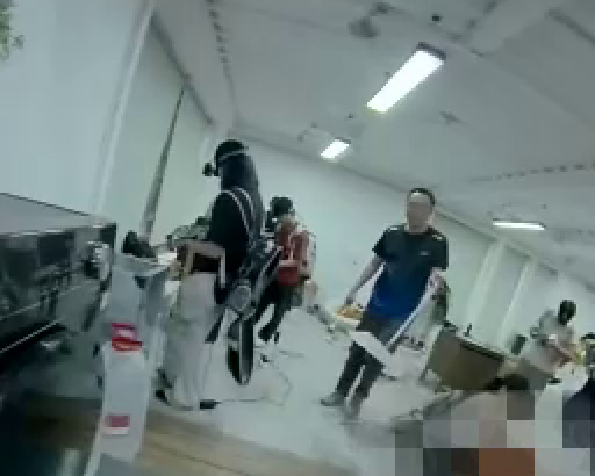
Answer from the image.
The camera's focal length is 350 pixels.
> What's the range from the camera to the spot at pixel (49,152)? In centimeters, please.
135 centimeters
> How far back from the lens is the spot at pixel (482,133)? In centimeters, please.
357 centimeters
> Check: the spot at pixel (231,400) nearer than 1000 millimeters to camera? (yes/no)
No
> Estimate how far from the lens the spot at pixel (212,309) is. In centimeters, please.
189 centimeters
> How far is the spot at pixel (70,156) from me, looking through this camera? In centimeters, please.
156 centimeters
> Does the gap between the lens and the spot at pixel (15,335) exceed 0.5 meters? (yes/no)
No
